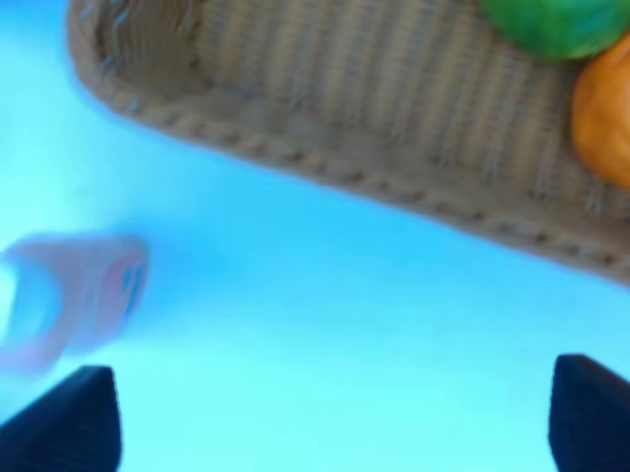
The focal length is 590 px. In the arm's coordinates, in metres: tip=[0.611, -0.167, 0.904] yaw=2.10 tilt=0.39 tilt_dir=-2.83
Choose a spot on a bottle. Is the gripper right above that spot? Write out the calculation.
Bottle: at (80, 284)
Spot straight below the gripper: (290, 297)
Error right in the picture ≈ -0.080 m
Error up in the picture ≈ 0.013 m
Picture right, in the arm's axes = (cos(yaw), sin(yaw)) = (cos(2.10), sin(2.10)) = (-0.505, 0.863)
Picture up, in the arm's axes = (-sin(yaw), cos(yaw)) = (-0.863, -0.505)
Move = error right · picture right + error up · picture up = -0.080 · (-0.505, 0.863) + 0.013 · (-0.863, -0.505) = (0.029, -0.076) m
Goal = tip + move = (0.611, -0.167) + (0.029, -0.076) = (0.640, -0.243) m
Length of the move = √(0.029² + (-0.076)²) = 0.081 m
Lined up (within 0.02 m)? 0.081 ≥ 0.02, so no
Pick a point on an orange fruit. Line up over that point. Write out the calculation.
Orange fruit: at (600, 113)
Spot straight below the gripper: (290, 297)
Error right in the picture ≈ 0.132 m
Error up in the picture ≈ 0.084 m
Picture right, in the arm's axes = (cos(yaw), sin(yaw)) = (cos(2.10), sin(2.10)) = (-0.505, 0.863)
Picture up, in the arm's axes = (-sin(yaw), cos(yaw)) = (-0.863, -0.505)
Move = error right · picture right + error up · picture up = 0.132 · (-0.505, 0.863) + 0.084 · (-0.863, -0.505) = (-0.139, 0.071) m
Goal = tip + move = (0.611, -0.167) + (-0.139, 0.071) = (0.472, -0.096) m
Length of the move = √((-0.139)² + 0.071²) = 0.156 m
Lined up before the move (within 0.02 m)? 0.156 ≥ 0.02, so no
